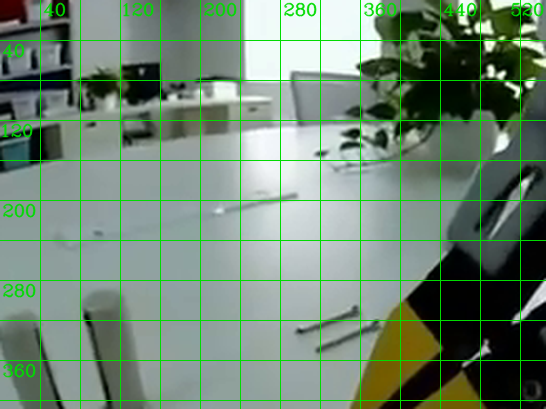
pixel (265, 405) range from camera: 0.20 m
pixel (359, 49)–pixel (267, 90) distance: 1.28 m
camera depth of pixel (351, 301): 0.31 m
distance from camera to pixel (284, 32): 4.10 m
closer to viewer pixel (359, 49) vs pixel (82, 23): pixel (359, 49)
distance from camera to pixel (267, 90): 4.44 m
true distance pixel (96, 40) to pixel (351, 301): 5.54 m
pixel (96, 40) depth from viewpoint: 4.93 m
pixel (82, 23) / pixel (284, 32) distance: 2.56 m
